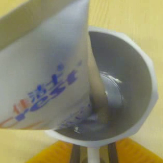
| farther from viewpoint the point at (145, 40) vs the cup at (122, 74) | The point at (145, 40) |
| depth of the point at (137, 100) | 11 centimetres |
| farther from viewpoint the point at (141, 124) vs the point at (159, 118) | The point at (159, 118) |
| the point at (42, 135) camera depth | 19 centimetres |
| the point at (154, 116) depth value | 19 centimetres |
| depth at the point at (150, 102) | 9 centimetres |
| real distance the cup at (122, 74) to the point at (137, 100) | 3 centimetres |
